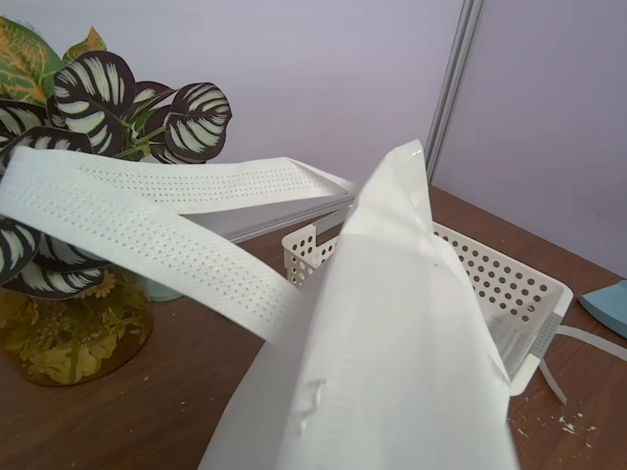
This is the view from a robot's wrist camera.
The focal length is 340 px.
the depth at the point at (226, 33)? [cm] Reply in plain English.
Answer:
The point at (226, 33) lies at roughly 46.6 cm from the camera.
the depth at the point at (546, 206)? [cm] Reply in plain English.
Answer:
The point at (546, 206) lies at roughly 71.1 cm from the camera.
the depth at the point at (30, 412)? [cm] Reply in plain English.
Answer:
The point at (30, 412) lies at roughly 31.4 cm from the camera.
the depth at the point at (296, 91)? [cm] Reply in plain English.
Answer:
The point at (296, 91) lies at roughly 56.8 cm from the camera.
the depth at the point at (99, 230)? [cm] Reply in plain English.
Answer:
The point at (99, 230) lies at roughly 10.9 cm from the camera.
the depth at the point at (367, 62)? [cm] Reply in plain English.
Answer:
The point at (367, 62) lies at roughly 63.0 cm from the camera.
